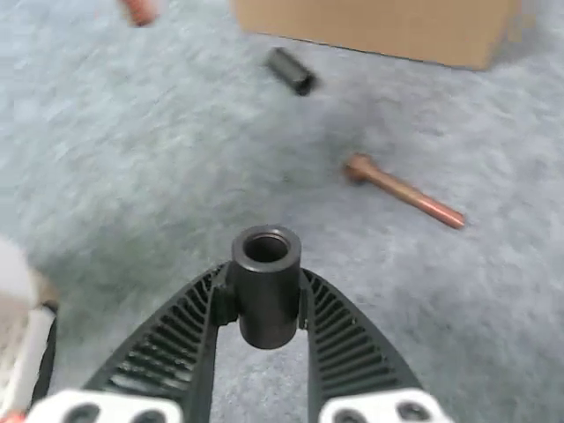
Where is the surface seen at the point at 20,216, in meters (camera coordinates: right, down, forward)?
(-0.178, 0.003, 0.263)

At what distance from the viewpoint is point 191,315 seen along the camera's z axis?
10.5 cm

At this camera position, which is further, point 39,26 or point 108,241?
point 39,26

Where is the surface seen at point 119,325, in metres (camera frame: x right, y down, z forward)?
(-0.099, 0.066, 0.230)

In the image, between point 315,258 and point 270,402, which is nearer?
point 270,402

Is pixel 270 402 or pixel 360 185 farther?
pixel 360 185

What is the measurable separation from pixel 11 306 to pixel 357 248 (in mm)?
200

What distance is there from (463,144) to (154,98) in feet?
0.715

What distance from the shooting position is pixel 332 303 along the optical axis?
11.0cm

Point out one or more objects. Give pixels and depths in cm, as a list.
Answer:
- sleeve (266, 312): 11.6 cm

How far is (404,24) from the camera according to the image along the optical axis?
26.1 cm

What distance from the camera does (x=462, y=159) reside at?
0.828 ft

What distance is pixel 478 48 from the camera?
25.9 cm

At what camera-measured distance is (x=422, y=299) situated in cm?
22.2

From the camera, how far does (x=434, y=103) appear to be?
0.270 m

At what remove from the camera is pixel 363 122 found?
27.0cm

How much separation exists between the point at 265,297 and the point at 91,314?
6.64 inches

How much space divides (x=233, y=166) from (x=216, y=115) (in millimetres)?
44
